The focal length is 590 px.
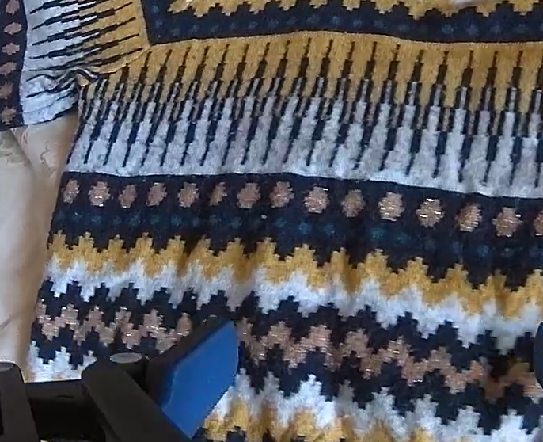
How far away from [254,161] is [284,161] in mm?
16

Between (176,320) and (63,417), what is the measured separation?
18.3cm

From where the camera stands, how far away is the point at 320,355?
0.790 ft

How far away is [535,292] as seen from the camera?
0.224m

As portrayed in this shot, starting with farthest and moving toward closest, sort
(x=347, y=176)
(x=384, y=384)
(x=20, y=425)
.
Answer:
1. (x=347, y=176)
2. (x=384, y=384)
3. (x=20, y=425)

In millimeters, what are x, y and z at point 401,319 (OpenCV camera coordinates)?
(54, 41, 240)

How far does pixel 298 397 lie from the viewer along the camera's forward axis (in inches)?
9.35

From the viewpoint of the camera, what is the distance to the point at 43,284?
293 mm

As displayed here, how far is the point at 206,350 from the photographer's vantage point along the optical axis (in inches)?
4.83

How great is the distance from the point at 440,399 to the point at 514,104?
139mm

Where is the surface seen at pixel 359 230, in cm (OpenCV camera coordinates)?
(3.9, 0.4, 25.9)

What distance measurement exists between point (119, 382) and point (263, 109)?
0.218m

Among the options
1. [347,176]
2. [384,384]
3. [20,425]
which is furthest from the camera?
[347,176]

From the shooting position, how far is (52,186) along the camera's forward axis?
0.322 m

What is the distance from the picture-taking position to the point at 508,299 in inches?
8.99

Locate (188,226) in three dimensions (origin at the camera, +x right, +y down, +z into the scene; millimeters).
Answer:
(-41, 3, 287)

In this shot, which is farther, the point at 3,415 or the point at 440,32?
the point at 440,32

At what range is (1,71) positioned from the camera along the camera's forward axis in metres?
0.348

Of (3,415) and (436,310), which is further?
(436,310)

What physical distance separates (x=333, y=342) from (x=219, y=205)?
0.086 meters

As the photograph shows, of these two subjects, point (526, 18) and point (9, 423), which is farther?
point (526, 18)

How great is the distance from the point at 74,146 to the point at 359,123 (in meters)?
0.156

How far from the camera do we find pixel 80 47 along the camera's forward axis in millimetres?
343
